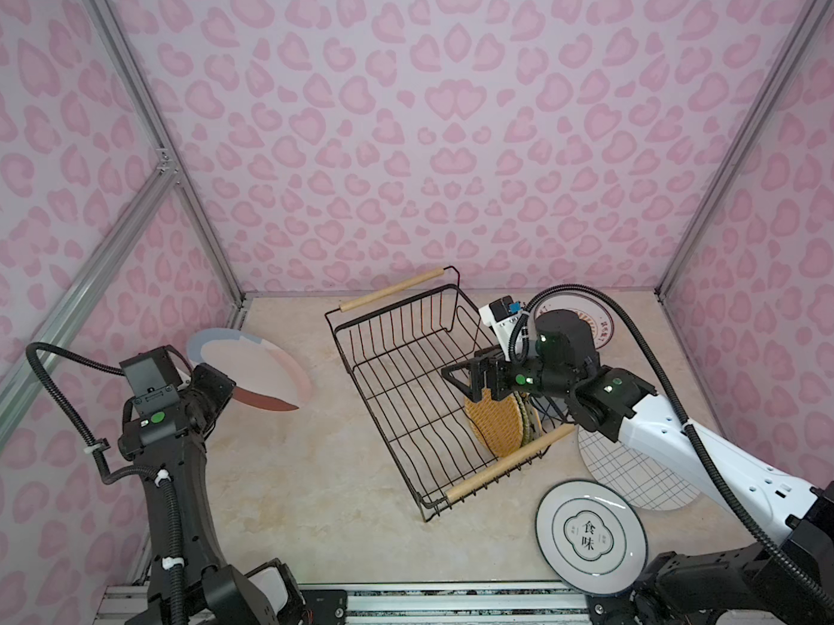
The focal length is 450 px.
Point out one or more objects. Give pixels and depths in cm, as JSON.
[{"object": "white plate black rim", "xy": [590, 535], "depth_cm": 82.5}]
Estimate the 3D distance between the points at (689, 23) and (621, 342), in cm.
66.2
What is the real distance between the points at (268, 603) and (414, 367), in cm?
63.4
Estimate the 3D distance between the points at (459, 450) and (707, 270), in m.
0.750
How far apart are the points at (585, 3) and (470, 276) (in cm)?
63.8
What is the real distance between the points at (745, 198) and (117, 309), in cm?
127.9
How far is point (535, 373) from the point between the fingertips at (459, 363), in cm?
14.5
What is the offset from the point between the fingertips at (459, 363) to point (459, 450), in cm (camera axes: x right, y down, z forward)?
1.2, 18.8, 16.3
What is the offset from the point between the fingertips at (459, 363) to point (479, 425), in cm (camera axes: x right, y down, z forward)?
5.7, 14.5, 20.2
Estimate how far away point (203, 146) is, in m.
0.945
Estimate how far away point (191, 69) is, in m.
0.834
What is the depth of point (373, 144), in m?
0.953
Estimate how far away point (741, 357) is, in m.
0.984
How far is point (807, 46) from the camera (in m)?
0.777
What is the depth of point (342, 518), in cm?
85.0
